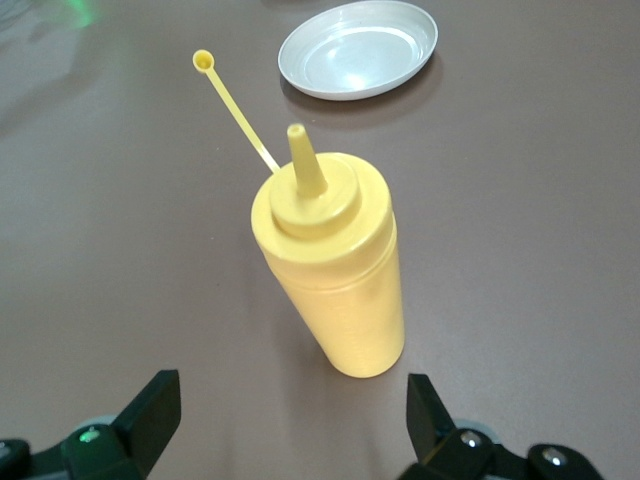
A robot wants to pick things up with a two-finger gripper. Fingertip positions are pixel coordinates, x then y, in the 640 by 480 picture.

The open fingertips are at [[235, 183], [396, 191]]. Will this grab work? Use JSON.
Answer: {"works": true}

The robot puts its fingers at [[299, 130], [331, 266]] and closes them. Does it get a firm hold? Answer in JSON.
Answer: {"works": true}

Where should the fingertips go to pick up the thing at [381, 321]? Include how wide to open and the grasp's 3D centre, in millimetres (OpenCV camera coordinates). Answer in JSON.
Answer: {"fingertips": [[241, 226], [390, 170]], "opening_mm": 63, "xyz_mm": [-3, -17, 153]}

